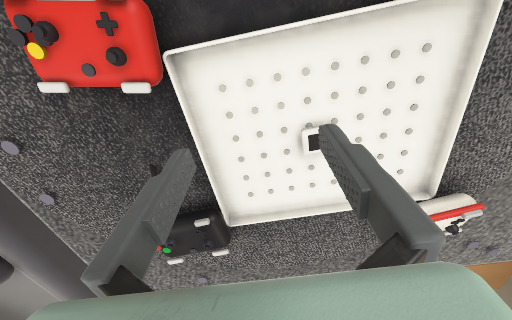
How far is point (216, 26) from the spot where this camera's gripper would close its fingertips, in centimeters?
24.0

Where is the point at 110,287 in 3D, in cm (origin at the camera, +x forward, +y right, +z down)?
(6.4, -4.4, 3.8)

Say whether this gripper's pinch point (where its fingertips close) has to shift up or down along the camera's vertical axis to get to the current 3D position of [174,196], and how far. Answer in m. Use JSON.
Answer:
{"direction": "down", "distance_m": 0.026}

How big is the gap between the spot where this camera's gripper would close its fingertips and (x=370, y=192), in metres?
0.075

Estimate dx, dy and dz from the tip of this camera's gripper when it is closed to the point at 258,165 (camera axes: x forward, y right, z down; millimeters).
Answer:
(272, 6, 18)

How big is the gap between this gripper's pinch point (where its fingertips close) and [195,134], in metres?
0.238

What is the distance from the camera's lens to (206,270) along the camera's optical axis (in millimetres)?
598

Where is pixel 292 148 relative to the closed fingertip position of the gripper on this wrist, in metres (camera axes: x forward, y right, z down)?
(0.253, 0.068, -0.013)

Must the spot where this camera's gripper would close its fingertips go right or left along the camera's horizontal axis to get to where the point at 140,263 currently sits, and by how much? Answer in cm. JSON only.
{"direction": "left", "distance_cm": 4.2}

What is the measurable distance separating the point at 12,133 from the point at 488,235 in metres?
1.045

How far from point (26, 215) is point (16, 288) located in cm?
58.9

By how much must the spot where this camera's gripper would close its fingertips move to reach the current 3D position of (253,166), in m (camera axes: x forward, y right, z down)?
(0.273, -0.004, 0.020)

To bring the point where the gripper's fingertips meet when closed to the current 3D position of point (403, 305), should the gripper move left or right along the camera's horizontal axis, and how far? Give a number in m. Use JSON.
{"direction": "right", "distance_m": 0.024}

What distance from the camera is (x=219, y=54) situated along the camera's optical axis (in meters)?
0.304

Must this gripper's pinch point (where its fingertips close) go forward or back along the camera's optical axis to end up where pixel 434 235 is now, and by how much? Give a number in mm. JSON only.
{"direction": "back", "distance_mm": 78}

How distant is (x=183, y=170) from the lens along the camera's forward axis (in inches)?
4.72

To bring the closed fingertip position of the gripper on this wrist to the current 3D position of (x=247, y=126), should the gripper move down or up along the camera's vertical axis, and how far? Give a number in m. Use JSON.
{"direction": "up", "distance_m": 0.050}

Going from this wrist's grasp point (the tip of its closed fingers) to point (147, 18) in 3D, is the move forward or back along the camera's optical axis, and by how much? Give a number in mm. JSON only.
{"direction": "forward", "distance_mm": 124}

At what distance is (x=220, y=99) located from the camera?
339 millimetres

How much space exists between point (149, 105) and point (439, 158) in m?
0.522
